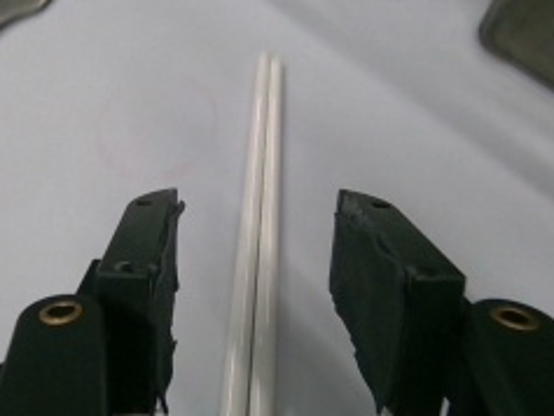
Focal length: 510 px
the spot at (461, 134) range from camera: 15.9 cm.
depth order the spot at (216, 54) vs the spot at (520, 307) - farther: The spot at (216, 54).
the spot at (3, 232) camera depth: 14.2 cm.
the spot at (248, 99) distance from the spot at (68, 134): 6.0 cm.
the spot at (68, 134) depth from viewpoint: 15.7 cm.
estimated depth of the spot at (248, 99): 16.3 cm.
